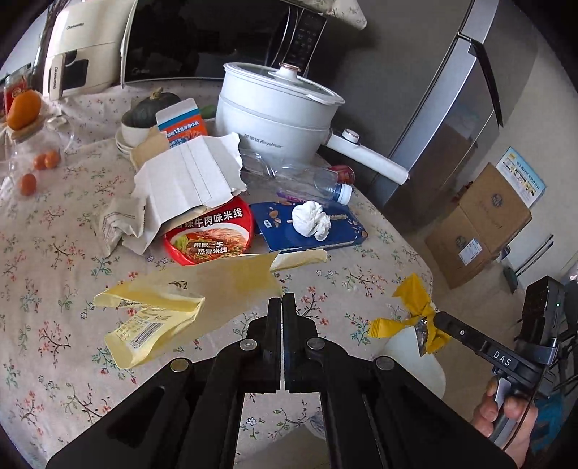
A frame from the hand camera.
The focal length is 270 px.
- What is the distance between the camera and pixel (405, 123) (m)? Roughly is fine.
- 0.45 metres.
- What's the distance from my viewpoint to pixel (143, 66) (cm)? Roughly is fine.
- Maybe 32 centimetres.
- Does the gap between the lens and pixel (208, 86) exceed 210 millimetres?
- Yep
